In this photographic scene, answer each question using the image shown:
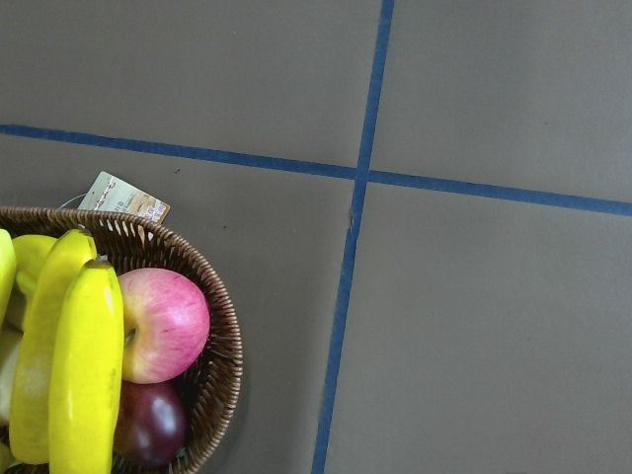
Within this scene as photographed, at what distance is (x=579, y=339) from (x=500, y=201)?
124mm

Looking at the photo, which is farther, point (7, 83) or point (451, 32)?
point (7, 83)

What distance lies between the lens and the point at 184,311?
317 millimetres

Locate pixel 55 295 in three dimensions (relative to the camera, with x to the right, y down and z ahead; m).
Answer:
(-0.174, 0.040, 0.303)

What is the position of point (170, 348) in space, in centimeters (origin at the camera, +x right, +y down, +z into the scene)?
(-10.0, 7.7, 31.2)

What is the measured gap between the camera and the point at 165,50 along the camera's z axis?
0.40 m

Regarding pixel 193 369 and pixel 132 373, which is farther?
pixel 193 369

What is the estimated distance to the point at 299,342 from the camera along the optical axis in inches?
15.00

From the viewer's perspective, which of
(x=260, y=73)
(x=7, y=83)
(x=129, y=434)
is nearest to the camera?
(x=129, y=434)

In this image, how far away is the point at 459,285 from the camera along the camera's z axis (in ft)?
1.21

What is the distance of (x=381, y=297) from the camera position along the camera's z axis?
37.6cm

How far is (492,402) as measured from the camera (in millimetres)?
363

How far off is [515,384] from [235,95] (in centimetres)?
33.3

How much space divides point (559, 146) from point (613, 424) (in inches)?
8.71

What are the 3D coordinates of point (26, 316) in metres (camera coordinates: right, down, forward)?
(-0.219, 0.061, 0.342)

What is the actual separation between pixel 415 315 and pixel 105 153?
0.30 meters

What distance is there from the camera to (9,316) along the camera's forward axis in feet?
1.12

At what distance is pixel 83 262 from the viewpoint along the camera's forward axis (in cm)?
31.3

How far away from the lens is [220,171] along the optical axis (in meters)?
0.39

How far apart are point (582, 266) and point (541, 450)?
0.15m

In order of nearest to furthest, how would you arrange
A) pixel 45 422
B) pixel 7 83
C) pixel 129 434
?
pixel 45 422, pixel 129 434, pixel 7 83

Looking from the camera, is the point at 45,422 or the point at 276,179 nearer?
the point at 45,422

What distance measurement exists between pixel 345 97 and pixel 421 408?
0.865 ft
